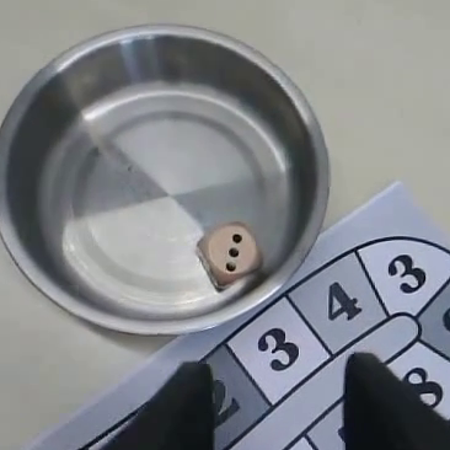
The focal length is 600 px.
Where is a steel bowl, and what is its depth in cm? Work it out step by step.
Pixel: (159, 134)
Edges: (159, 26), (159, 332)
Size in pixels = 332 − 26 = 306 px
True size ≈ 17.3 cm
Distance from the camera = focal length × true size ÷ size in pixels = 600 × 17.3 ÷ 306 = 33.9 cm
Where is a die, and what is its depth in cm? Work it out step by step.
Pixel: (229, 253)
Edges: (204, 266), (254, 239)
Size in pixels = √((254 − 204)² + (266 − 239)²) = 57 px
True size ≈ 3.1 cm
Distance from the camera = focal length × true size ÷ size in pixels = 600 × 3.1 ÷ 57 = 32.6 cm
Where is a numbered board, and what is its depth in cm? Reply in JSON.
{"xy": [380, 288], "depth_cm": 35.8}
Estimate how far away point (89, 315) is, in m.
0.300
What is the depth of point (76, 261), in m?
0.348
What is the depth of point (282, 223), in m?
0.360
